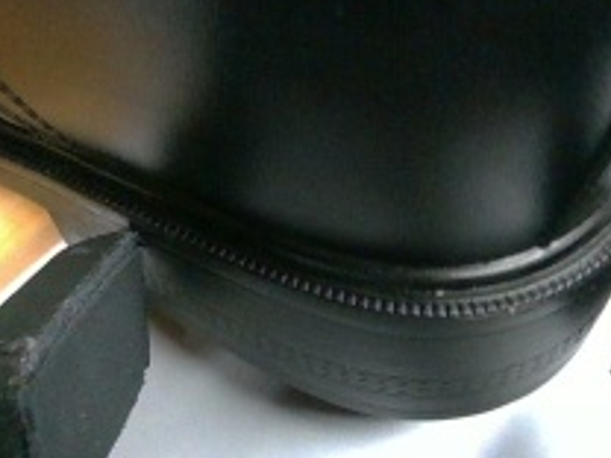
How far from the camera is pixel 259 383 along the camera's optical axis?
0.124 metres

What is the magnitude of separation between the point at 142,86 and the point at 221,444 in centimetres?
7.1

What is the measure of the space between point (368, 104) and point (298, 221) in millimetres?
21

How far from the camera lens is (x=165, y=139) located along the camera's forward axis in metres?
0.081

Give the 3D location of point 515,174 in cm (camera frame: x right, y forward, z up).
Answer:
(2.3, 6.9, 0.6)

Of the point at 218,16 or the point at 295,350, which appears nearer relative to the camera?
the point at 218,16

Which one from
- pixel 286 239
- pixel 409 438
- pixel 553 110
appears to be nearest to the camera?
pixel 553 110

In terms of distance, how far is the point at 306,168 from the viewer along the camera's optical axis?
7.2 centimetres

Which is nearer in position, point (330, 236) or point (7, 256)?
point (330, 236)

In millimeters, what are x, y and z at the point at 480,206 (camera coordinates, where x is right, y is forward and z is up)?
(20, 71, 2)

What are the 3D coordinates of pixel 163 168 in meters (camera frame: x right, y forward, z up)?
(-0.019, 0.086, 0.008)

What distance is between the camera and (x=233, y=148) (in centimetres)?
7.6

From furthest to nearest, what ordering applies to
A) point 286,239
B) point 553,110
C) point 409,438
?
1. point 409,438
2. point 286,239
3. point 553,110

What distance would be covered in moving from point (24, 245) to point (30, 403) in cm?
8.0

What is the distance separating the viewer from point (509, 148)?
66mm

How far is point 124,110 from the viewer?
81mm

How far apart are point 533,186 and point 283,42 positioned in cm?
3.2

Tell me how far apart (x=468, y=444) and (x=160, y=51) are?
88mm

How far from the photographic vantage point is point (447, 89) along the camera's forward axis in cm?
6.0

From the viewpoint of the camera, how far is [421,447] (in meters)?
0.117

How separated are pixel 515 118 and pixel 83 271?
0.180ft

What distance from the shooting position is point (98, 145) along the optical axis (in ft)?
0.297

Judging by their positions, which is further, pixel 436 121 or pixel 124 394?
pixel 124 394
